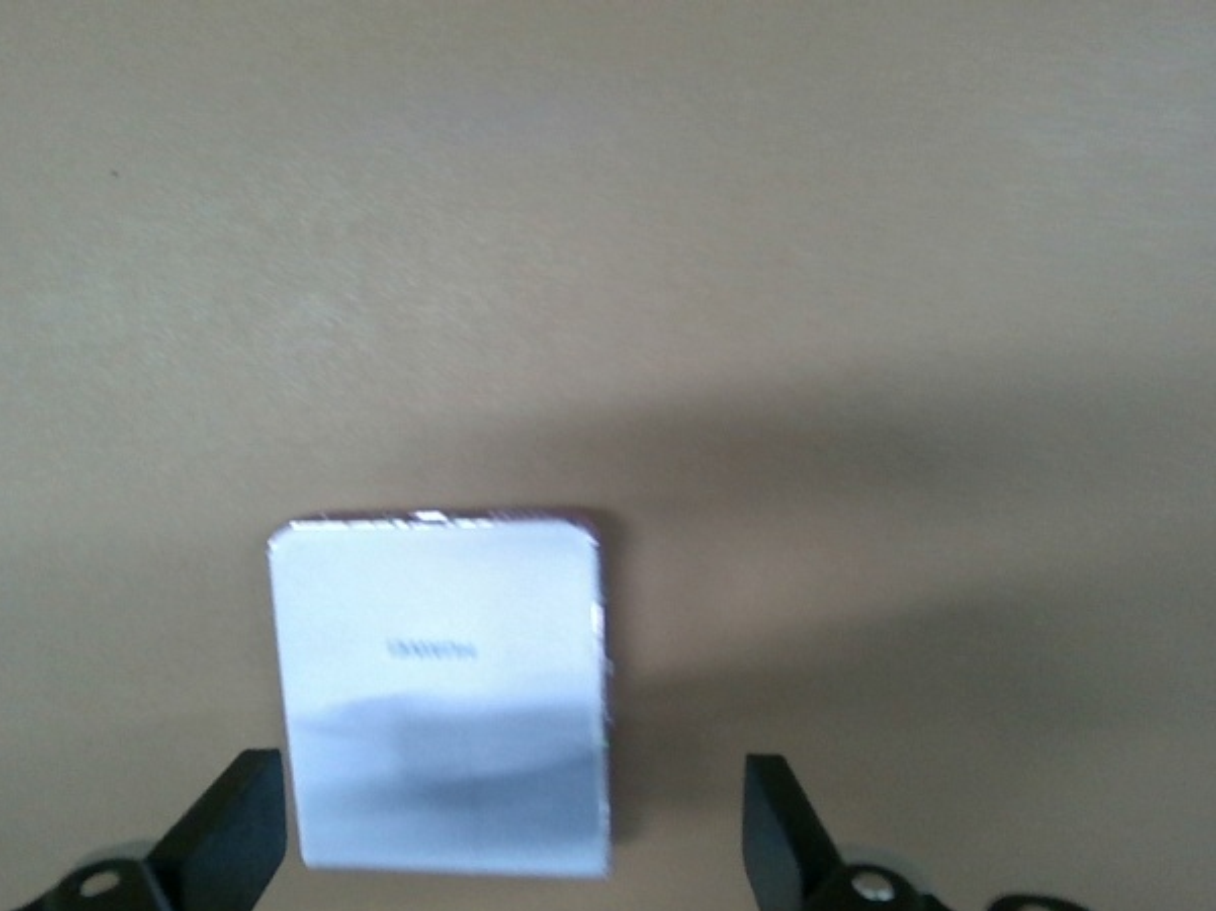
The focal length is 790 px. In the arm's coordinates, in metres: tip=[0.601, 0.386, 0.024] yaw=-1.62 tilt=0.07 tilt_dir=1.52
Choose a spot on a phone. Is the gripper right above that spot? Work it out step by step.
Phone: at (444, 689)
Spot straight below the gripper: (530, 744)
Error right in the picture ≈ -0.020 m
Error up in the picture ≈ 0.012 m
Picture right, in the arm's axes = (cos(yaw), sin(yaw)) = (cos(-1.62), sin(-1.62)) = (-0.049, -0.999)
Picture up, in the arm's axes = (-sin(yaw), cos(yaw)) = (0.999, -0.049)
Move = error right × picture right + error up × picture up = -0.020 × (-0.049, -0.999) + 0.012 × (0.999, -0.049) = (0.013, 0.019) m
Target = tip + move = (0.601, 0.386) + (0.013, 0.019) = (0.614, 0.405) m
Distance to move = √(0.013² + 0.019²) = 0.023 m
Lined up (within 0.02 m)? 0.023 ≥ 0.02, so no
